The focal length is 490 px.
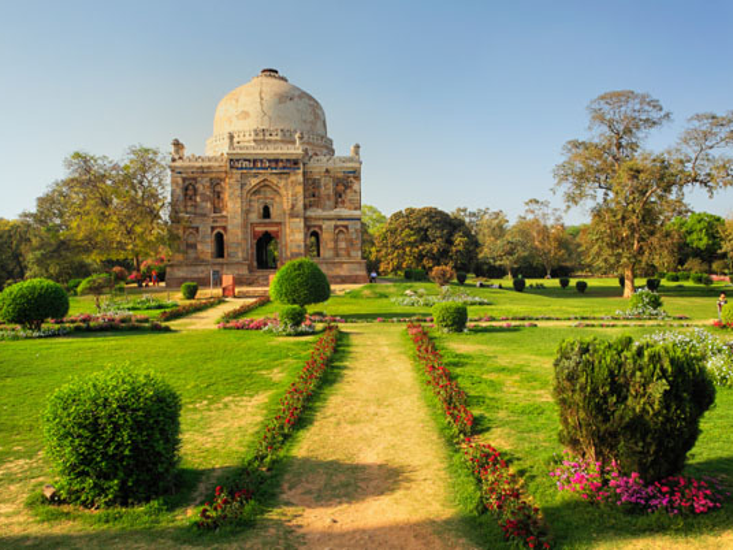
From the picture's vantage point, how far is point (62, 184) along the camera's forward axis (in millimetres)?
34226

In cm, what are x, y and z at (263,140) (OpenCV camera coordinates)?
(-812, -1057, 3863)

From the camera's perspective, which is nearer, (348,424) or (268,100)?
(348,424)

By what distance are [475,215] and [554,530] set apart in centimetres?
6672

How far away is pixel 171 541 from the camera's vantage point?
168 inches

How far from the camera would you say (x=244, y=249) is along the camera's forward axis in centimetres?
3543

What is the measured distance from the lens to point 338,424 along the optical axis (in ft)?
24.0

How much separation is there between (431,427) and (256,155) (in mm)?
31586

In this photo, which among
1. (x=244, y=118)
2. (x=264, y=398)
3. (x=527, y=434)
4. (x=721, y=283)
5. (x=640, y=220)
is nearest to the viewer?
(x=527, y=434)

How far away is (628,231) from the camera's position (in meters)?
31.6

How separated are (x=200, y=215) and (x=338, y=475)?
108 ft

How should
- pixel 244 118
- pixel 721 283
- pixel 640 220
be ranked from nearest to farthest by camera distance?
1. pixel 640 220
2. pixel 244 118
3. pixel 721 283

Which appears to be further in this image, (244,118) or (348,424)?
(244,118)

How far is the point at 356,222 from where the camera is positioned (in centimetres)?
3674

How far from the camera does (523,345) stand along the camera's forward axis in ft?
43.6

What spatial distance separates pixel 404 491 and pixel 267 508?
4.71 ft

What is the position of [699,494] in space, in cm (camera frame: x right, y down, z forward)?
(307, 202, 459)

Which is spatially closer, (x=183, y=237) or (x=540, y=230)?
(x=183, y=237)

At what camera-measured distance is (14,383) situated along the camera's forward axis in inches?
362

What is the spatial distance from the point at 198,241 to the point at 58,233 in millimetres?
11779

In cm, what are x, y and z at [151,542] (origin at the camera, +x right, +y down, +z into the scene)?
(-186, 231, 424)

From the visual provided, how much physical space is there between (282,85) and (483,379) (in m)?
37.4

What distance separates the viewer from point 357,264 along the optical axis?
36.1 meters
